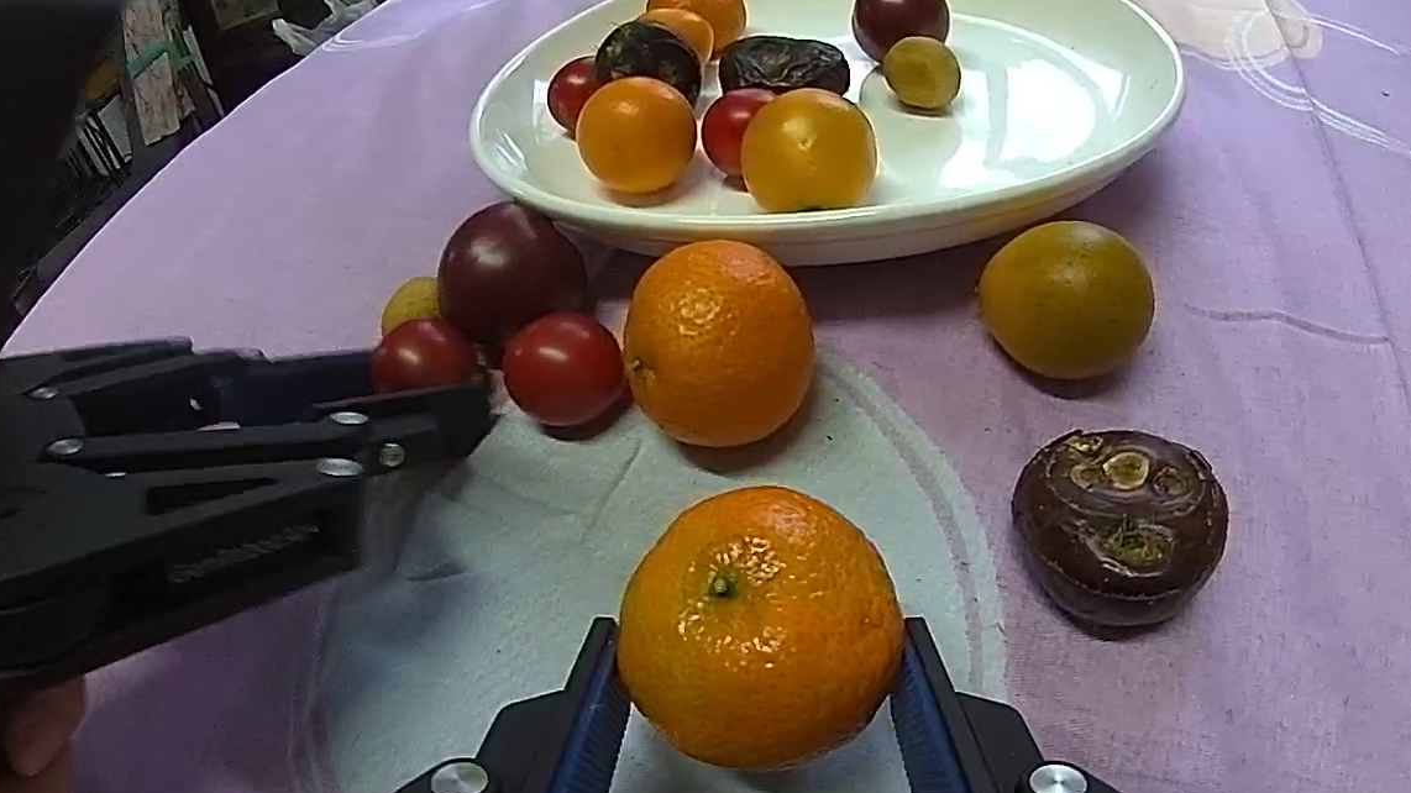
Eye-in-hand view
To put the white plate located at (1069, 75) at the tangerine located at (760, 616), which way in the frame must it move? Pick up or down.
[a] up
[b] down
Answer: b
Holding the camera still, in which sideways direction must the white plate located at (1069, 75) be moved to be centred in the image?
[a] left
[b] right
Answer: a
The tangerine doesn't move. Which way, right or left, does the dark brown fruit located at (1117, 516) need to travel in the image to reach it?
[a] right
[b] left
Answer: b
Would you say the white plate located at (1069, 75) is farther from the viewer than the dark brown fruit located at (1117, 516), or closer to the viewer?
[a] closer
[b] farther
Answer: b
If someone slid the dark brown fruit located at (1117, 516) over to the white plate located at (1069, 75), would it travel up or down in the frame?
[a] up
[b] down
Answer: a
